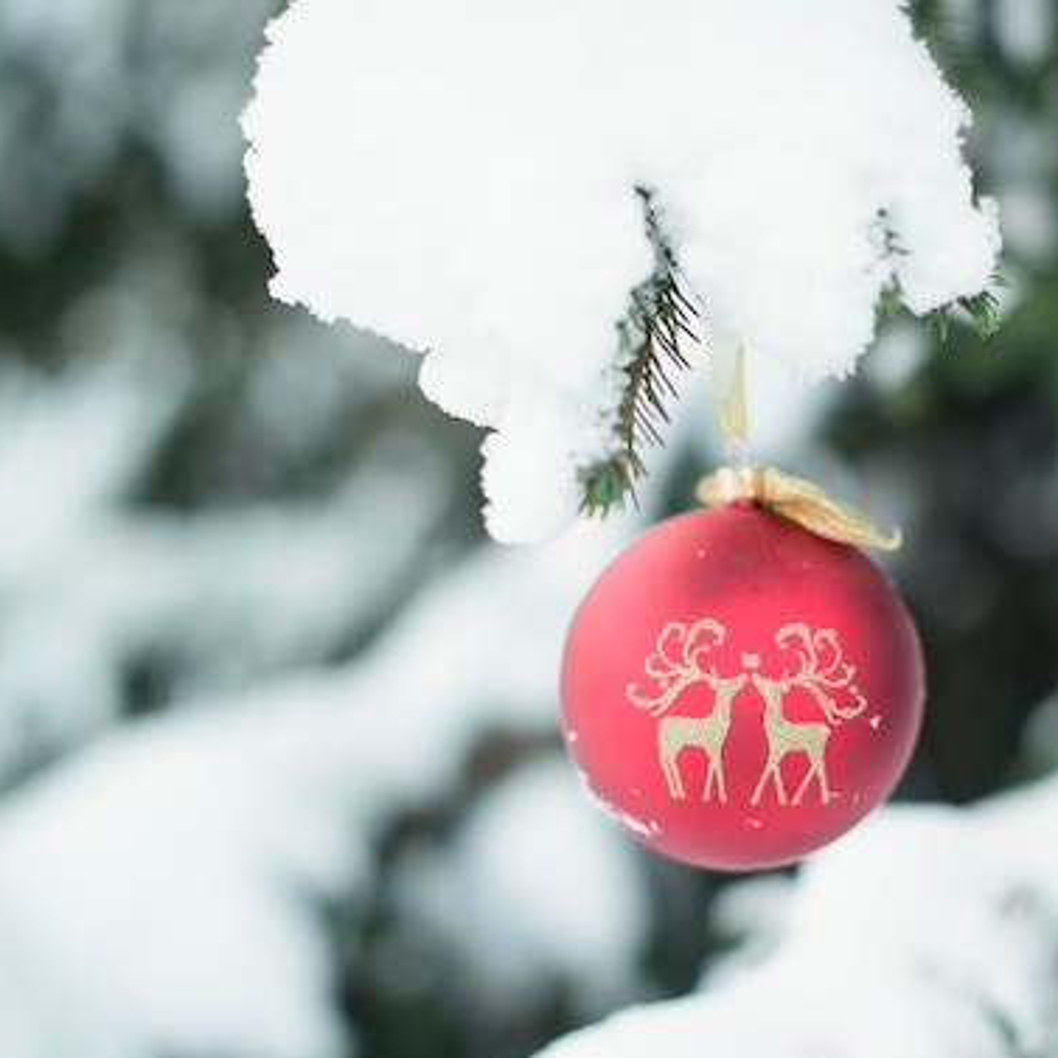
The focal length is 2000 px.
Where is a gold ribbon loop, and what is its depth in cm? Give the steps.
Position in the image: (795, 503)
Edge pixels: (708, 475), (899, 540)
Size in the image = √((899 - 708)² + (540 - 475)²) = 202 px
True size ≈ 4.6 cm
Depth = focal length × true size / size in the image = 2000 × 4.6 / 202 = 45.5 cm
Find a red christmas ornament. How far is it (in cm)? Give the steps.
Position in the image: (739, 688)
Edge pixels: (565, 733), (916, 641)
Size in the image = √((916 - 565)² + (733 - 641)²) = 363 px
True size ≈ 7.9 cm
Depth = focal length × true size / size in the image = 2000 × 7.9 / 363 = 43.5 cm
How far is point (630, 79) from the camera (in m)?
0.391
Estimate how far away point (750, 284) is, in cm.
37.6
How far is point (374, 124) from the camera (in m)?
0.390
